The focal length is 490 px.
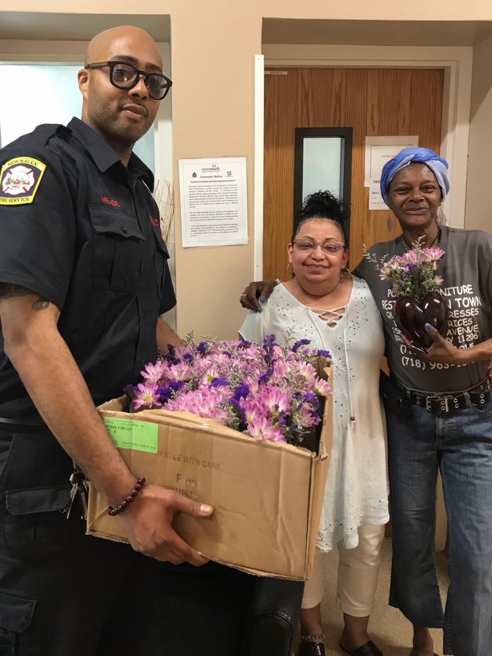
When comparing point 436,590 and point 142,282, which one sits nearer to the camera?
point 142,282

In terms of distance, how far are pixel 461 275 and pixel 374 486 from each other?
0.71 meters

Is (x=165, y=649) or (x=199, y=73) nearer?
(x=165, y=649)

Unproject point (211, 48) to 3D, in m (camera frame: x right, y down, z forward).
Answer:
(-0.12, -1.00, 1.74)

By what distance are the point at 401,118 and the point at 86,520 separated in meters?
2.13

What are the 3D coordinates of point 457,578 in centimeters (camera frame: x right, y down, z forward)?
(65, 77, 149)

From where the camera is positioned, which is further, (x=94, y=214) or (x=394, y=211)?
(x=394, y=211)

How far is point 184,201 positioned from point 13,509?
1219 mm

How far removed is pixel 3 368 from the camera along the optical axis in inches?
38.6

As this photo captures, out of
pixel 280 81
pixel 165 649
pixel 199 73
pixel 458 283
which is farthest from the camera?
pixel 280 81

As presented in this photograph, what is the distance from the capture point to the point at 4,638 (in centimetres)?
98

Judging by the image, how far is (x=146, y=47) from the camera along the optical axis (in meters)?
1.11

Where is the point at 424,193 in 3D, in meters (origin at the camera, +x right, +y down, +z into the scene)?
(0.54, -0.41, 1.49)

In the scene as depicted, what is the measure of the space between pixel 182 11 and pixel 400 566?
2.06 m

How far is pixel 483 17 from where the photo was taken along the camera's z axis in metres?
1.82

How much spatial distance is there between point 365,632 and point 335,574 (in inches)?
19.3

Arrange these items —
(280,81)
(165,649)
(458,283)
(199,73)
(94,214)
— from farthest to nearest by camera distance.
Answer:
1. (280,81)
2. (199,73)
3. (458,283)
4. (165,649)
5. (94,214)

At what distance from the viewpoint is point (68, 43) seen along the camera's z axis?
1.99m

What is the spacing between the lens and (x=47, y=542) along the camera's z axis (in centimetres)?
100

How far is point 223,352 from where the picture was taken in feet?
3.70

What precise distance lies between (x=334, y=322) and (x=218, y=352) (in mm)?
544

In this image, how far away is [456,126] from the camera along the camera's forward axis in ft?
7.23

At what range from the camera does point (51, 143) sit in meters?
1.00
